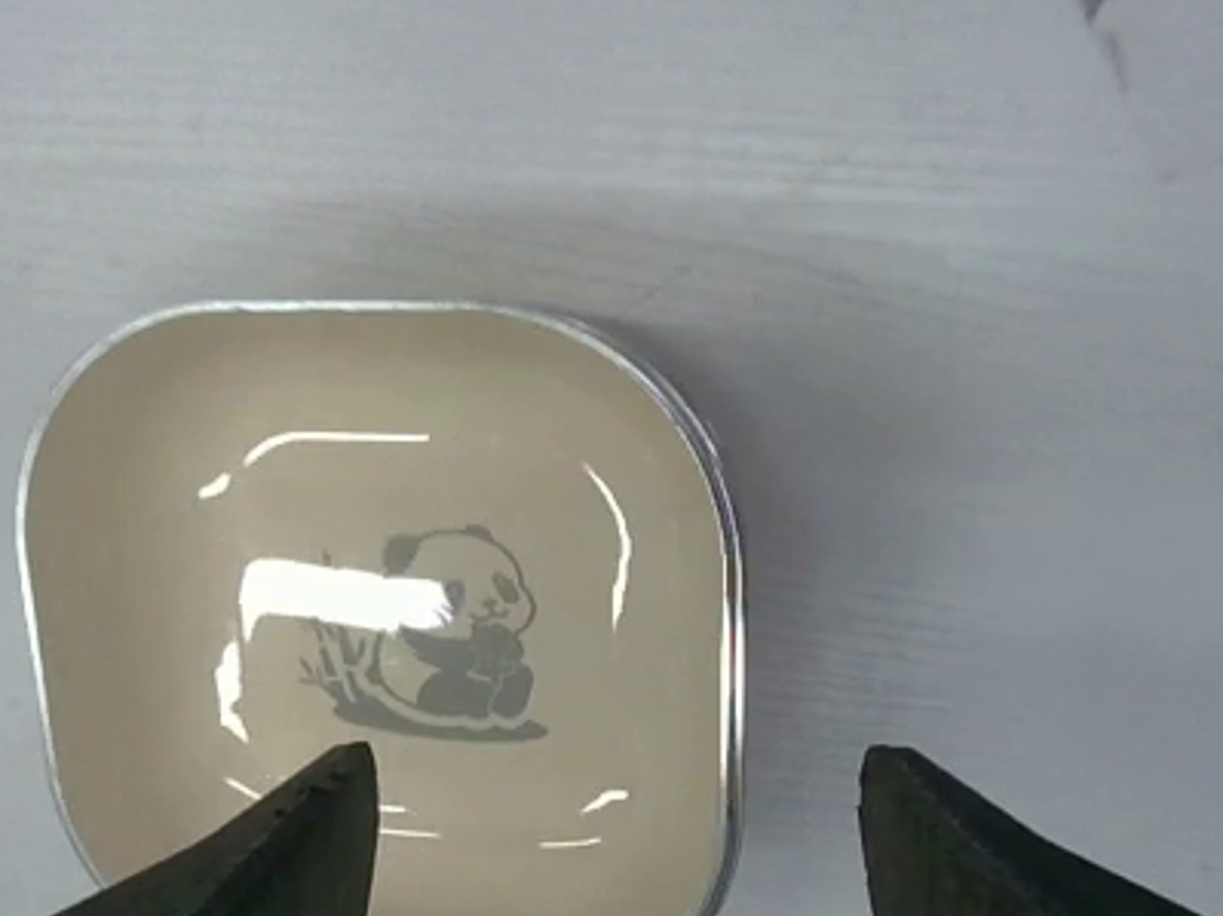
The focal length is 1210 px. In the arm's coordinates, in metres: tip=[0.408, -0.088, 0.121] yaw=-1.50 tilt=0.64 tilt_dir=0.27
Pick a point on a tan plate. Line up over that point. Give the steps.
Tan plate: pixel (433, 531)
Spot straight below the gripper: (701, 566)
Gap right in the image: about -0.064 m
Gap up in the image: about 0.008 m
Image right, in the arm's axes = (cos(yaw), sin(yaw)) = (cos(-1.50), sin(-1.50)) = (0.071, -0.997)
Image up, in the arm's axes = (-sin(yaw), cos(yaw)) = (0.997, 0.071)
Move = gap right * image right + gap up * image up = -0.064 * (0.071, -0.997) + 0.008 * (0.997, 0.071) = (0.003, 0.064) m
Target = tip + move = (0.408, -0.088) + (0.003, 0.064) = (0.411, -0.024) m
Length of the move = sqrt(0.003^2 + 0.064^2) = 0.064 m
Lined up before the move (within 0.02 m)? 0.064 >= 0.02, so no
